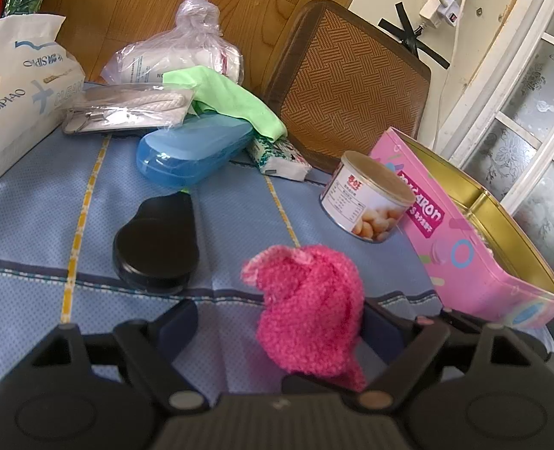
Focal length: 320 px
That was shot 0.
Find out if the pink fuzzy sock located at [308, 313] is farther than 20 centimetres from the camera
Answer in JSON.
{"answer": false}
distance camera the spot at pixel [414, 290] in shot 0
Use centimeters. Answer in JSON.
{"answer_cm": 26.8}
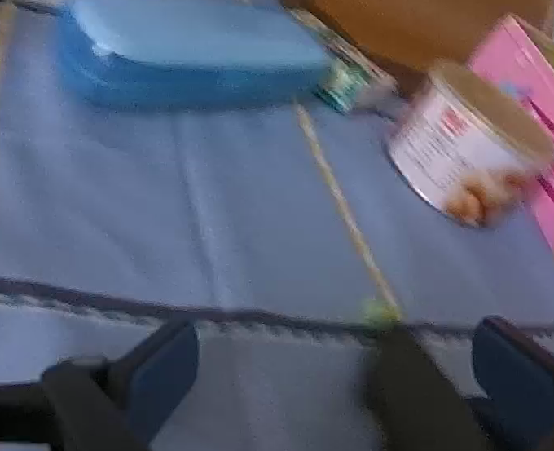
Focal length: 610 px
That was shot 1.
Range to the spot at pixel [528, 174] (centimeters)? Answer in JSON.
{"answer_cm": 29.6}
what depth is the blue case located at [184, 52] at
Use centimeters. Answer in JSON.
{"answer_cm": 23.3}
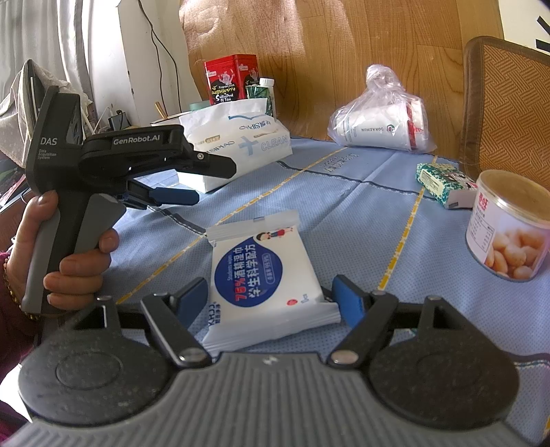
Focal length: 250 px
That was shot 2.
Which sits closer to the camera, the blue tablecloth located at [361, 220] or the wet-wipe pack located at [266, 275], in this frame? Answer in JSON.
{"answer": "wet-wipe pack"}
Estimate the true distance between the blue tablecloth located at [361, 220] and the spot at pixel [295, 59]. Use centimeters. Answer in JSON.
{"answer_cm": 38.9}
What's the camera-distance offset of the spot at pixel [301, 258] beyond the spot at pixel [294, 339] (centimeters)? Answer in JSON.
{"answer_cm": 2.7}
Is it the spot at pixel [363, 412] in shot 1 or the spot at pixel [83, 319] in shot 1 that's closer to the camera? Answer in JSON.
{"answer": "spot at pixel [83, 319] in shot 1"}
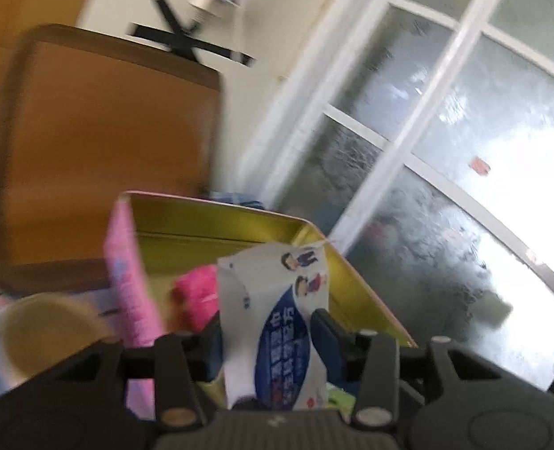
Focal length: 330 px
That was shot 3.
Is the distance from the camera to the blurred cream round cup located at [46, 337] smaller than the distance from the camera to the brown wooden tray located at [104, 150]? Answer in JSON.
{"answer": true}
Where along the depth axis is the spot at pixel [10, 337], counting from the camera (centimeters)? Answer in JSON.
{"answer_cm": 15.4}
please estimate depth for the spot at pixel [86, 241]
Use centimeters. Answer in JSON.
{"answer_cm": 34.9}
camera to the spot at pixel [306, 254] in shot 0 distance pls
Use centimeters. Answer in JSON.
{"answer_cm": 15.8}
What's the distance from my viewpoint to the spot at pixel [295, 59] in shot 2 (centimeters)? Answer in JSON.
{"answer_cm": 42.1}
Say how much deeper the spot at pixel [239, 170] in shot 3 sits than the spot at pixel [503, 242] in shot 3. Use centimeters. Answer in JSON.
{"answer_cm": 27.9}
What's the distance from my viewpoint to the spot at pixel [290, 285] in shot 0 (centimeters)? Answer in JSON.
{"answer_cm": 15.0}
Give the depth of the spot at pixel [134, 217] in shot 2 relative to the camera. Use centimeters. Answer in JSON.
{"answer_cm": 26.0}
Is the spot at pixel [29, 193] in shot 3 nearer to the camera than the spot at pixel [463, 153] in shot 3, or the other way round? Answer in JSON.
{"answer": "spot at pixel [29, 193] in shot 3"}
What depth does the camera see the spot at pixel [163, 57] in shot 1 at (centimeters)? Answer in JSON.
{"answer_cm": 22.6}
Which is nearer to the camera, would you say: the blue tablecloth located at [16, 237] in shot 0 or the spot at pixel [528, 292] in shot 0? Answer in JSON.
{"answer": "blue tablecloth located at [16, 237] in shot 0"}
